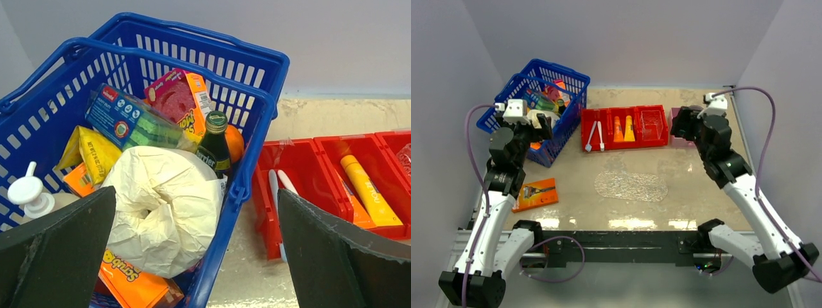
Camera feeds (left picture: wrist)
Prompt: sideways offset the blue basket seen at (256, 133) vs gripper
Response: 0.058m to the right

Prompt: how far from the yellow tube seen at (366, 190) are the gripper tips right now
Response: 0.419m

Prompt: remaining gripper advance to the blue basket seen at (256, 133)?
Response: 0.130m

